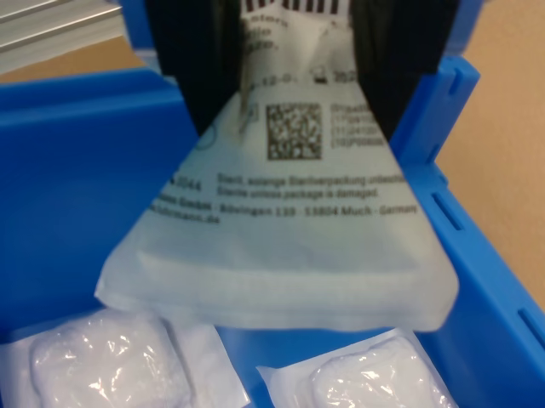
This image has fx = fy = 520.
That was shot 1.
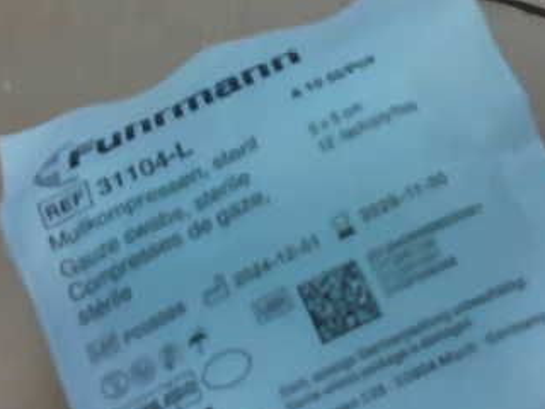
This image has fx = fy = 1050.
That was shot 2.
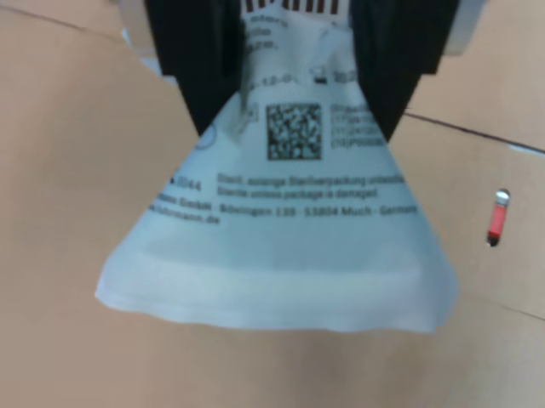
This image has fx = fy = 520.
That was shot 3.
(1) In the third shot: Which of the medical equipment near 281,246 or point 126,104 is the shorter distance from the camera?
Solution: medical equipment near 281,246
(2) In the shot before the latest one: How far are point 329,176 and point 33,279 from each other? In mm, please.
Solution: 41
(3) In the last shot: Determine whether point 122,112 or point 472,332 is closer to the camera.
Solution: point 472,332
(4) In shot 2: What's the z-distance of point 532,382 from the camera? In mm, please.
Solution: 119
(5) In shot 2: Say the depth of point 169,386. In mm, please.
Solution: 125
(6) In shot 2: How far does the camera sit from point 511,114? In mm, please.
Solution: 132
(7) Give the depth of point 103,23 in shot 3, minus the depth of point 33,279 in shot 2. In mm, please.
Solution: 151
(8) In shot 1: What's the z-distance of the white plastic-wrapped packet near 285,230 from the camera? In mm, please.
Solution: 92
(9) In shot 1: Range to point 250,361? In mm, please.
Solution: 238
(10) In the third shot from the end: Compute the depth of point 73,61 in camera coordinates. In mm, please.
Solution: 399
